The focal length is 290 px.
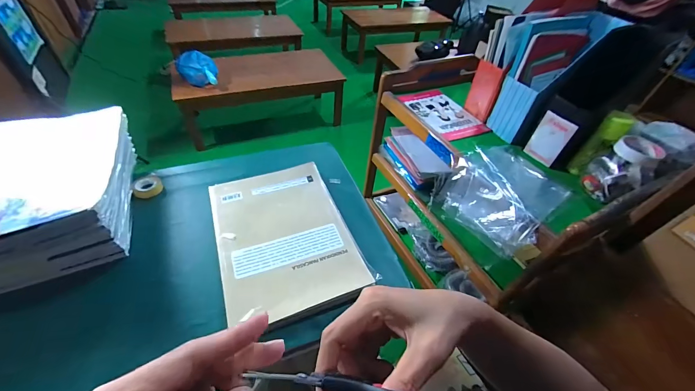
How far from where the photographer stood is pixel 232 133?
1.932m

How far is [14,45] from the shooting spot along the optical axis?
1.618 m

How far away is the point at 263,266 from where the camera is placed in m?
0.453

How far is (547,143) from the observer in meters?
0.781

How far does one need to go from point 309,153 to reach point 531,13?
0.693m

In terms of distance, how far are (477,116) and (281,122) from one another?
58.06 inches

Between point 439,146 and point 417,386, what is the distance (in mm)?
735

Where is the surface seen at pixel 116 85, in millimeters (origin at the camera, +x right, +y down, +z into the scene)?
(-1727, -820, 2184)

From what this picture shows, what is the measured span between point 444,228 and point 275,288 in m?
0.669

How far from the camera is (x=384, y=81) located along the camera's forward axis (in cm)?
99.1

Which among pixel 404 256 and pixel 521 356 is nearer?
pixel 521 356

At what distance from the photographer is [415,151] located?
3.368 ft

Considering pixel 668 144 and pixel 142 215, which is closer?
pixel 142 215

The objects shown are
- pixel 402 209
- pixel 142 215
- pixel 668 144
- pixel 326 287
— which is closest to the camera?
pixel 326 287

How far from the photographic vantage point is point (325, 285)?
0.435 m

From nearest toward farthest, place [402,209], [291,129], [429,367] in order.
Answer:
[429,367] < [402,209] < [291,129]

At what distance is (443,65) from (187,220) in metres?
1.037

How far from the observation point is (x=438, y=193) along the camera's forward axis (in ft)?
2.708

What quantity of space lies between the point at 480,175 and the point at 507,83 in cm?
30.0

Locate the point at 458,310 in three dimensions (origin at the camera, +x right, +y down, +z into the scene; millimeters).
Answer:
(85, 88, 224)

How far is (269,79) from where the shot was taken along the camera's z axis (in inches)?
66.35

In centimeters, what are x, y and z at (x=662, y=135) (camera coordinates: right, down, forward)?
(72.6, -13.8, 67.2)

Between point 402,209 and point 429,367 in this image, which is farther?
point 402,209
